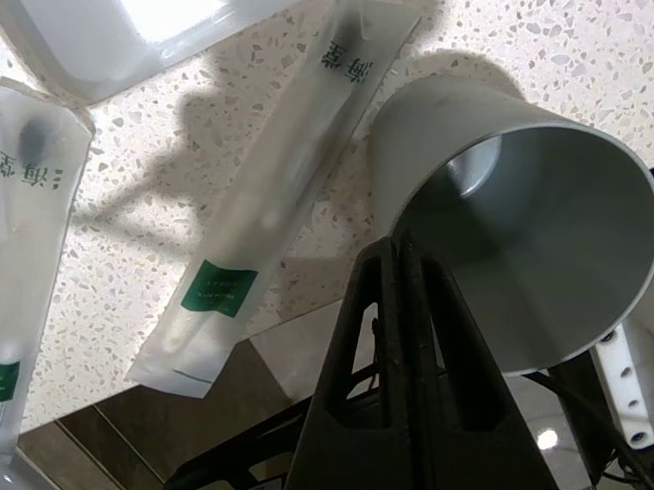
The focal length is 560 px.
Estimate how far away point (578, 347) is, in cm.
16.1
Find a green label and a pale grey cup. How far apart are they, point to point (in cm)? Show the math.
Green label: at (218, 289), depth ≈ 26.1 cm
Pale grey cup: at (521, 192), depth ≈ 20.9 cm
Offset in the image plane ≈ 13.0 cm
Depth offset = 26.1 - 20.9 = 5.2 cm
Straight-line distance = √(offset in the image plane² + depth offset²) = √(13.0² + 5.2²) = 14.0 cm
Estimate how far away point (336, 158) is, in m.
0.235
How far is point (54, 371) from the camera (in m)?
0.290
